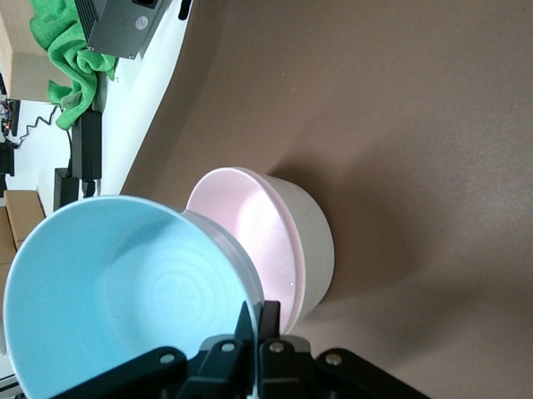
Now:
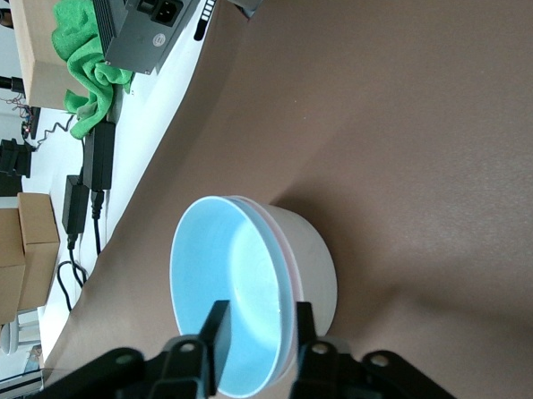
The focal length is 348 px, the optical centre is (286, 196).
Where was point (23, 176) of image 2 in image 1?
[7, 175]
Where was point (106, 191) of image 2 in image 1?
[96, 180]
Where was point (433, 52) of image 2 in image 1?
[412, 15]
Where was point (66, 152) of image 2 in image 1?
[51, 146]
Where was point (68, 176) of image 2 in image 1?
[56, 169]
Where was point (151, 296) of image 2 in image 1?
hidden
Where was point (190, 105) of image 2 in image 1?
[178, 86]
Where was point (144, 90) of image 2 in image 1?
[129, 76]
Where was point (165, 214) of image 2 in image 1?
[159, 197]
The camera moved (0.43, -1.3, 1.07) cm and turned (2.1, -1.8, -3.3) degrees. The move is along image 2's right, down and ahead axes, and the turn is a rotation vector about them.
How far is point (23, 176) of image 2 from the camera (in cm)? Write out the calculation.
Same point in image 1: (7, 175)
Lens distortion: small
Without the rotation = (7, 175) rotated by (-2.1, 1.8, 3.3) degrees = (26, 173)
Disparity in x = 26 − 23 = 3 px, too small to triangulate
Depth by eye ≈ 127.0 cm
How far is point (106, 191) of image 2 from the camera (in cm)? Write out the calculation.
Same point in image 1: (96, 180)
Lens distortion: small
Without the rotation = (96, 180) rotated by (-2.1, 1.8, 3.3) degrees = (111, 183)
Disparity in y = 183 − 191 = -8 px, too small to triangulate
Depth by eye ≈ 56.3 cm
